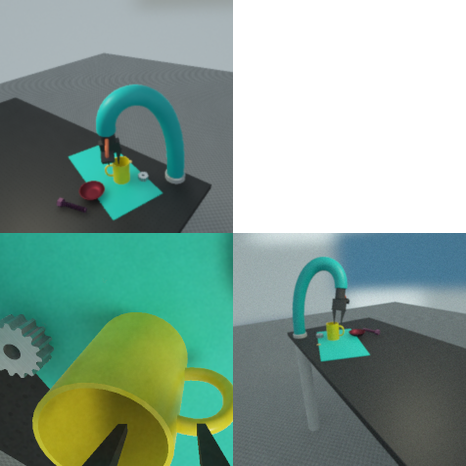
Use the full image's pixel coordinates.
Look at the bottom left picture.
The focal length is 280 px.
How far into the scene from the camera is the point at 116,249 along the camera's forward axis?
8.01 inches

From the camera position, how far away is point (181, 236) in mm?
187

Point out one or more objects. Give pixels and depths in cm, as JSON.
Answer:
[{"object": "mug", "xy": [135, 372], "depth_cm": 14.5}, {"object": "gear", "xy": [22, 338], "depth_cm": 23.4}]

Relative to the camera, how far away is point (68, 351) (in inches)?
9.98

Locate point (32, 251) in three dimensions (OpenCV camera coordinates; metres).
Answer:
(-0.055, -0.067, 0.223)

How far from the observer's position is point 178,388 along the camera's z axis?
0.169 meters

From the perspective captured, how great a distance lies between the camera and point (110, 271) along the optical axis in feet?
0.694

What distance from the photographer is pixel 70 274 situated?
0.728 ft

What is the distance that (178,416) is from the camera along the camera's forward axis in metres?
0.153

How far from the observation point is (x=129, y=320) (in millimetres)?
204
